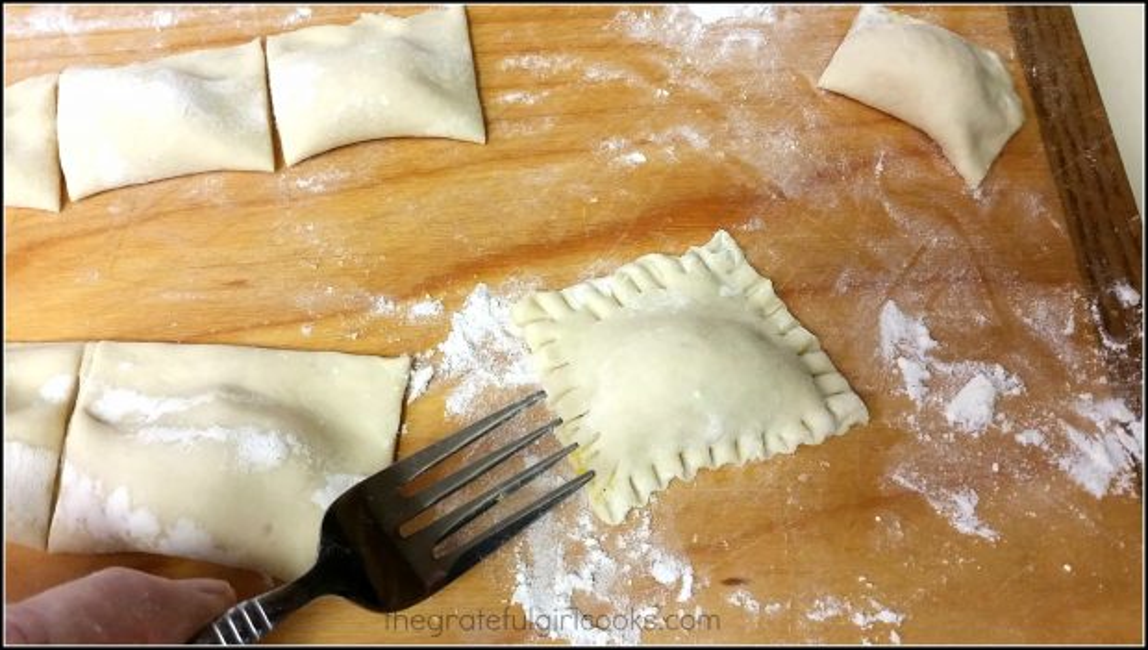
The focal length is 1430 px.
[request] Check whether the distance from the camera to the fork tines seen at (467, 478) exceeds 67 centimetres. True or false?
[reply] False.
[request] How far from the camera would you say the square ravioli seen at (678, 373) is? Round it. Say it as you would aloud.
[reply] Thirty-one centimetres.
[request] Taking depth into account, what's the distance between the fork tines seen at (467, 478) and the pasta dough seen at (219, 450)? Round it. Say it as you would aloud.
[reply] Five centimetres.
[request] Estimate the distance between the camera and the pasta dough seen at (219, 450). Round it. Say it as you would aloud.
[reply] Thirty centimetres.
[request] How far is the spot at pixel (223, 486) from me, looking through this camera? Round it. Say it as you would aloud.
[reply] Twenty-nine centimetres.
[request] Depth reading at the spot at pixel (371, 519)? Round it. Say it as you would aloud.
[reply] Twenty-nine centimetres.
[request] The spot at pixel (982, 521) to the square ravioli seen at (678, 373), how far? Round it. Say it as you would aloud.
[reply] Seven centimetres.
